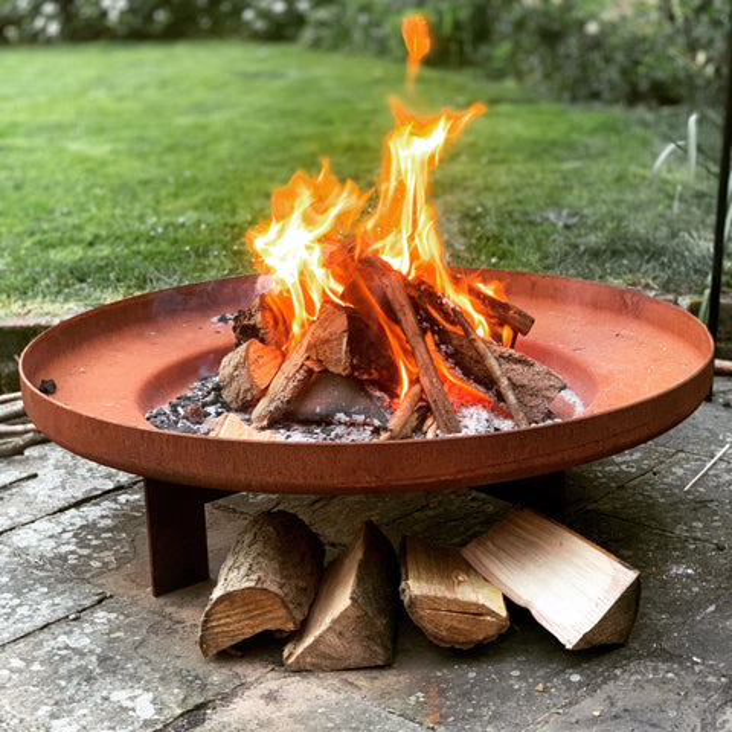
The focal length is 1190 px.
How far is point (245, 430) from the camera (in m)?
2.62
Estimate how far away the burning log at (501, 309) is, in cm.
294.9
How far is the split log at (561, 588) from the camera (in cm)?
241.2
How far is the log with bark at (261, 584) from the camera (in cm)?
237.1
